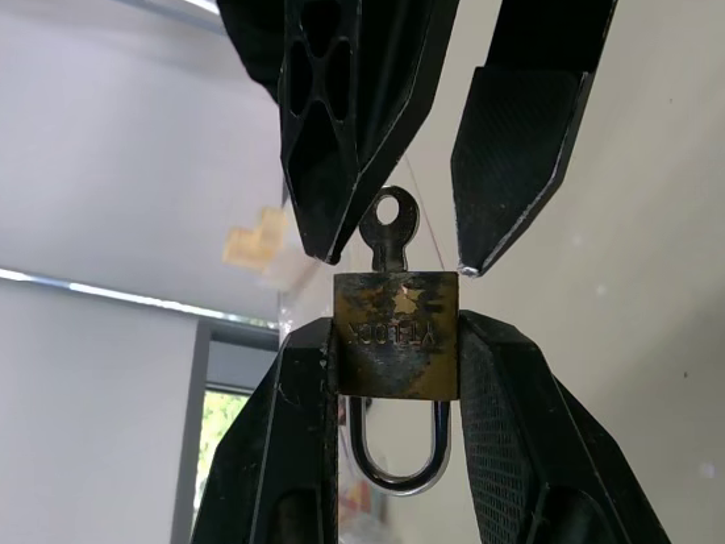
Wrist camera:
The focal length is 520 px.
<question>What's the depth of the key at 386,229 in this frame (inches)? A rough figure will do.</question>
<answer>Looks like 4 in.</answer>
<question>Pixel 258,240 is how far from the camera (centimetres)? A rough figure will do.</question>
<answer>I'd say 67 cm.</answer>
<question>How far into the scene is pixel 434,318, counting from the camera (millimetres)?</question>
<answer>Close to 93 mm.</answer>
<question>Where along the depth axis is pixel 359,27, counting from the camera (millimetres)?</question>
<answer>Close to 75 mm.</answer>
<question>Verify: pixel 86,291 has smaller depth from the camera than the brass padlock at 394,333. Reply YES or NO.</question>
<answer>NO</answer>
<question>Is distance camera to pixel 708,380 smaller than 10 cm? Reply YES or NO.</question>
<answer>NO</answer>
